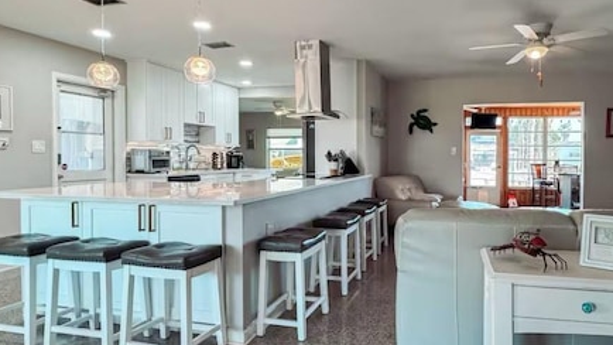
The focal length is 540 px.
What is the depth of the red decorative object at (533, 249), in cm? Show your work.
Opposite edges: (493, 245), (564, 269)
True span ≈ 30.0 cm
Apparent span = √((564 - 493)² + (269 - 245)²) = 75 px
Distance from the camera = focal length × true span / apparent span = 540 × 30.0 / 75 = 216.0 cm
